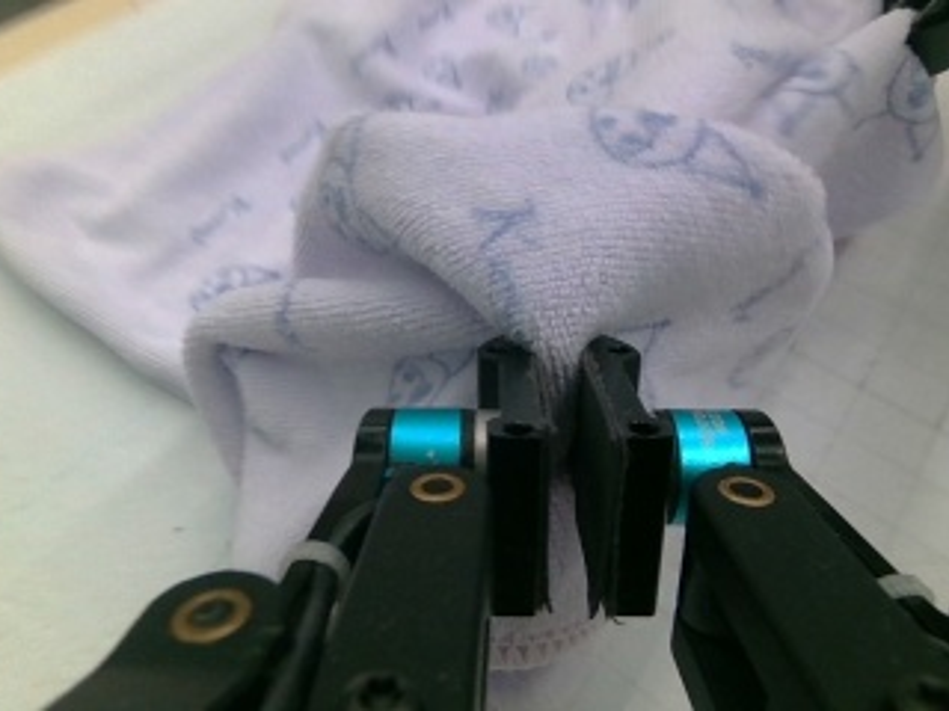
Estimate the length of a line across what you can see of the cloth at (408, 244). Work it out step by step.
Real size ≈ 25.7 cm
Endpoints: (114, 348), (917, 65)
Size in pixels = sqrt((917 - 114)^2 + (348 - 65)^2) = 851 px
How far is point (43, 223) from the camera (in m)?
0.24
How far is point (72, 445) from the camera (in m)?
0.19
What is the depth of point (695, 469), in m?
0.08
